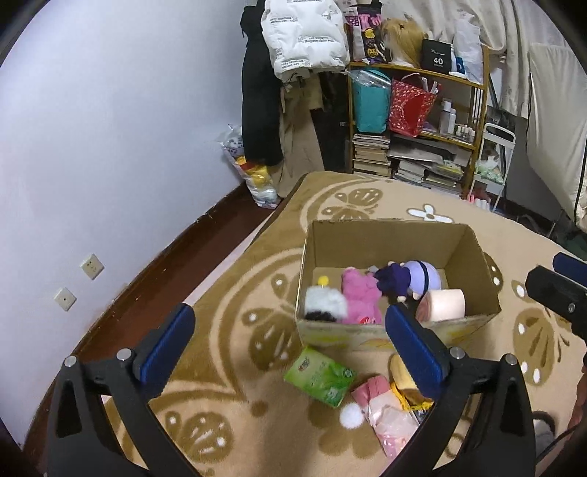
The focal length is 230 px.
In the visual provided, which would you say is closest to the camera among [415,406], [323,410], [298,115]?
[415,406]

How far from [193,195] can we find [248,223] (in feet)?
1.184

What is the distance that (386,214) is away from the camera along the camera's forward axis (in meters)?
0.487

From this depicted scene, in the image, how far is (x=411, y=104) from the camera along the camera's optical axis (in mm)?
776

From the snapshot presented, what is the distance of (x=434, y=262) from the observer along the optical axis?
1.077 ft

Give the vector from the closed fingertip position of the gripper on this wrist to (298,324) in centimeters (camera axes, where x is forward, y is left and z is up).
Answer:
(8.5, -0.8, -5.0)

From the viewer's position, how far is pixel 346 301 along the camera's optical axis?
0.285m

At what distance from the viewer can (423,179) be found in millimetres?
1075

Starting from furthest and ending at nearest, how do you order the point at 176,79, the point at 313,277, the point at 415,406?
the point at 176,79
the point at 313,277
the point at 415,406

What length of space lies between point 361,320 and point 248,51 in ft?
3.801

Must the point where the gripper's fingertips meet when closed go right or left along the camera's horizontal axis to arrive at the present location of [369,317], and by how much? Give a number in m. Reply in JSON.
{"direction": "right", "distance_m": 0.106}

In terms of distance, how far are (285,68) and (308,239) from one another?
72.5cm

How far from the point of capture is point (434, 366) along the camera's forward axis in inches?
2.28

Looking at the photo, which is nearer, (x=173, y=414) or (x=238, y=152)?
(x=173, y=414)

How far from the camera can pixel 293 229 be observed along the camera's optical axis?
0.497 metres

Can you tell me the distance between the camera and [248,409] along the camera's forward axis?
0.233 metres

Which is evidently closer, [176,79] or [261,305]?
[261,305]

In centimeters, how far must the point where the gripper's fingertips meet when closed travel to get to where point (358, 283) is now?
20.1

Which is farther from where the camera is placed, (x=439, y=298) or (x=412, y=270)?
(x=412, y=270)

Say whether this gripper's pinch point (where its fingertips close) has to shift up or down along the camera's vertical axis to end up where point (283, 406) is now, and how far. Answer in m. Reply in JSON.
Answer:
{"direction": "down", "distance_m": 0.181}

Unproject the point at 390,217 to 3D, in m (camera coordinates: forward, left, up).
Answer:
(0.475, -0.226, 0.050)

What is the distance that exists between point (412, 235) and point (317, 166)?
102.0 cm

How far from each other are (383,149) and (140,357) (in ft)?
4.099

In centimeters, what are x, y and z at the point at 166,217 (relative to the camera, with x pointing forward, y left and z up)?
(99.4, 61.1, 10.8)

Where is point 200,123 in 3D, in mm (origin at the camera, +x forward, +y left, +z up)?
(947, 445, 573)

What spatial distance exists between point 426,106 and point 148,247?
4.830ft

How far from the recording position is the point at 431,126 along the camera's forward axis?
0.926 m
